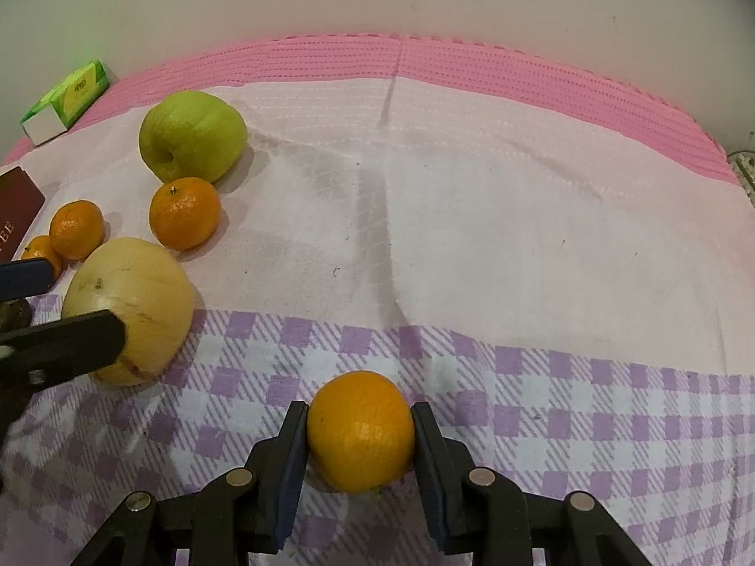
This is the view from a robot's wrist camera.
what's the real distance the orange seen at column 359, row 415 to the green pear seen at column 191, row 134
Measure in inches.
approximately 6.3 in
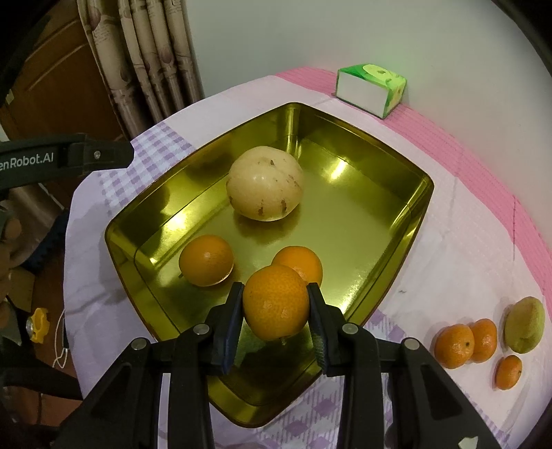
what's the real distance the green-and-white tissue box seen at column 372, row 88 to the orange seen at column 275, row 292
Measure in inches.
approximately 15.0 in
